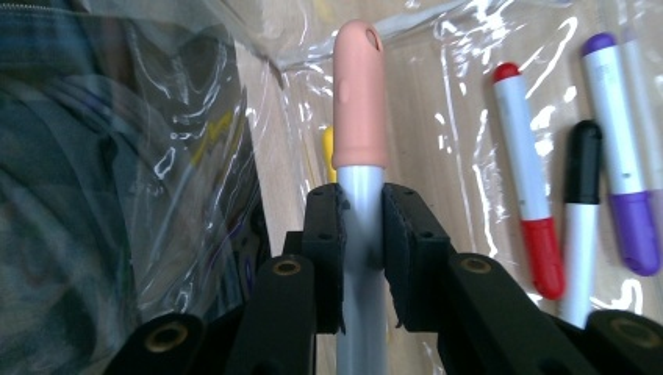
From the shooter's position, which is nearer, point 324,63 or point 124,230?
point 324,63

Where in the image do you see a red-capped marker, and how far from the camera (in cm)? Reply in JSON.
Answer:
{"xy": [527, 180], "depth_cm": 18.9}

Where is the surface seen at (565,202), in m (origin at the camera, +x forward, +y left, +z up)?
(0.194, -0.135, -0.009)

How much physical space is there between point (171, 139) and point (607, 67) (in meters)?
0.298

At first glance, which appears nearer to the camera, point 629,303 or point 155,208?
point 629,303

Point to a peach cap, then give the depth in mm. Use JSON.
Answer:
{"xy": [358, 94], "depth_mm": 112}

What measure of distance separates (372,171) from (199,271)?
7.90 inches

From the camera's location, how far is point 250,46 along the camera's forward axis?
8.58 inches

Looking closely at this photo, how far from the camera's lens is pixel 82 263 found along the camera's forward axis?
219mm

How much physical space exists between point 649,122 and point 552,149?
0.178 feet

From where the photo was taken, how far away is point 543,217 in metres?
0.189

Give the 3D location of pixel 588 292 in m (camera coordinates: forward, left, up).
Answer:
(0.189, -0.144, -0.059)

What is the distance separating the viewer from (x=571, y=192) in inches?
7.48

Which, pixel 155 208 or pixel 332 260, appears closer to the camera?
pixel 332 260

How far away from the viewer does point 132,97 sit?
28.3 cm

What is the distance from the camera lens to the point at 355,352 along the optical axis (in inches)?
3.71

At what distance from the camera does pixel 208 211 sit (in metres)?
0.268

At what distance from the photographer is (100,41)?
0.295 metres

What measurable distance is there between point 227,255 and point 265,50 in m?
0.158
